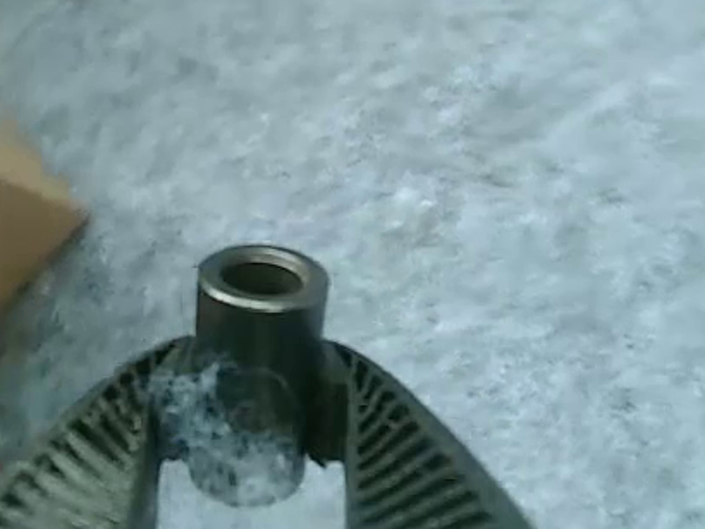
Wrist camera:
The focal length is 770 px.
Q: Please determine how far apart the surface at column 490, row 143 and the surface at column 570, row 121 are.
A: 1.7 centimeters
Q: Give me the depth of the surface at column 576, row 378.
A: 16.2 centimeters
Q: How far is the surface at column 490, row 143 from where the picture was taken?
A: 17.1 centimeters
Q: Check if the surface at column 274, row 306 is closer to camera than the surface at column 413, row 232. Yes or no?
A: Yes
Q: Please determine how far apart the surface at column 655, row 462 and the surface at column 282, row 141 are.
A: 10.4 centimeters
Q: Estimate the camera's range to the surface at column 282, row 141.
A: 18.3 centimeters
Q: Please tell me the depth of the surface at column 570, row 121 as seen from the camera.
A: 16.7 centimeters
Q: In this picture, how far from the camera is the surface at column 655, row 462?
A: 15.7 centimeters
